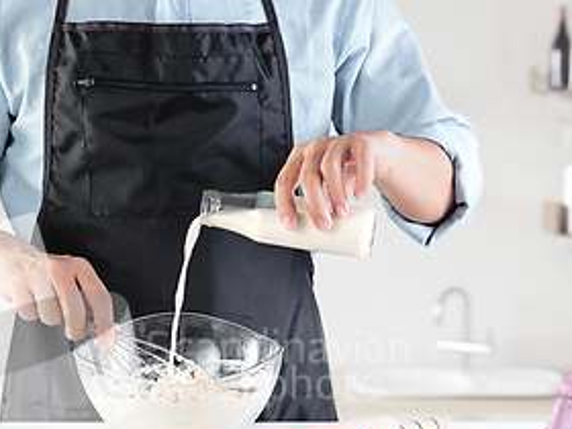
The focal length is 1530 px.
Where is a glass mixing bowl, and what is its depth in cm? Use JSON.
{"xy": [172, 399], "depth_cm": 193.4}
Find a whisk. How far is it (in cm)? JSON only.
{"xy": [148, 358], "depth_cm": 211.3}
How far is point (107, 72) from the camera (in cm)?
226.3
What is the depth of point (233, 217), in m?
2.006
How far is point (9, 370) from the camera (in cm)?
235.6
